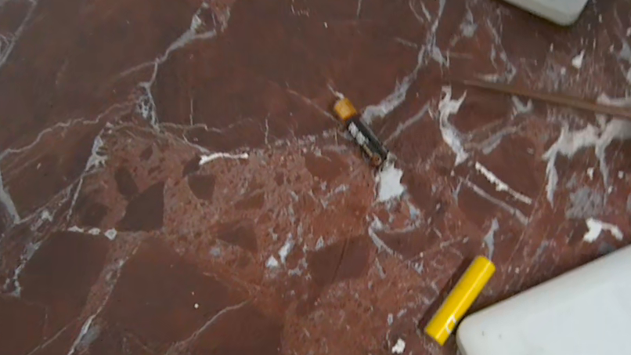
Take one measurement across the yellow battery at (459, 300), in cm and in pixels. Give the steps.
Real size ≈ 4.3 cm
Opposite edges: (433, 339), (487, 259)
Size in pixels = sqrt((487 - 433)^2 + (339 - 259)^2) = 97 px
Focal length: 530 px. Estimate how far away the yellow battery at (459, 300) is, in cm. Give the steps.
Distance = focal length * real size / size in pixels = 530 * 4.3 / 97 = 23.5 cm
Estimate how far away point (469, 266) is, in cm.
24.7
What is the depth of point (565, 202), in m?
0.26
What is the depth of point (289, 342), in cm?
25.2
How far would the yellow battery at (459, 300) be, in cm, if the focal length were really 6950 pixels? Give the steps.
Distance = focal length * real size / size in pixels = 6950 * 4.3 / 97 = 308.1 cm
